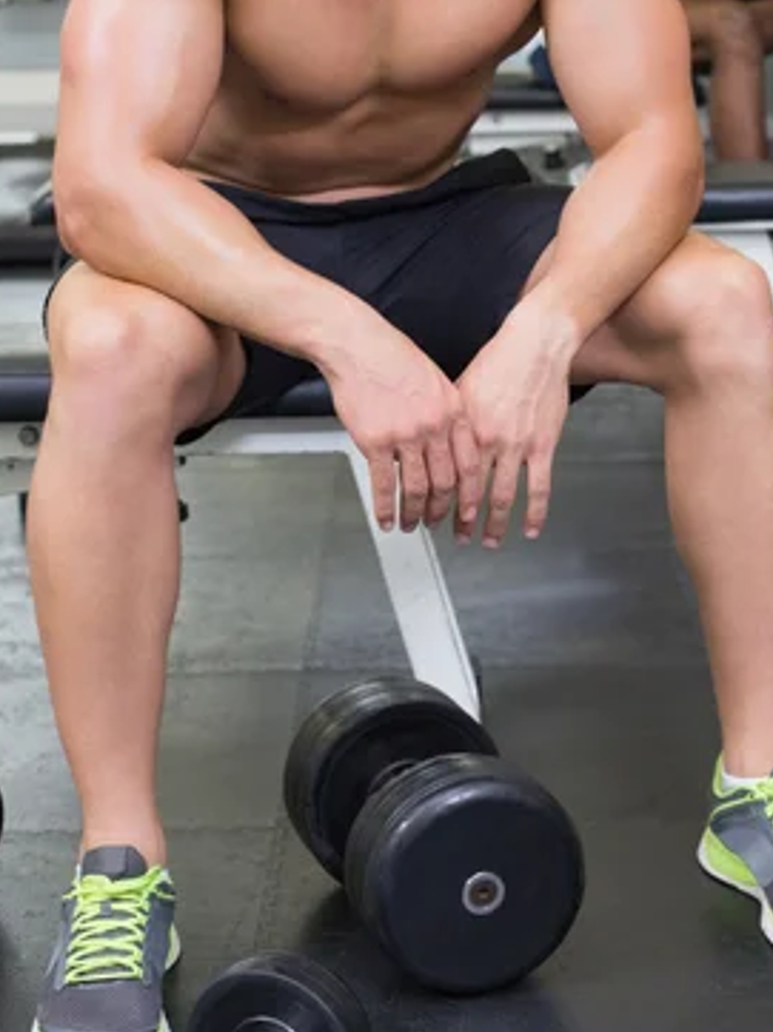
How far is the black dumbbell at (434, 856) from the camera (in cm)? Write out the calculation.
Endpoints: (328, 698), (541, 966)
Real size ≈ 22.6 cm
Size in the image = √((541 − 328)² + (966 − 698)²) = 342 px
Focal length ≈ 2270 px
Distance = focal length × real size / size in the image = 2270 × 22.6 / 342 = 150.0 cm
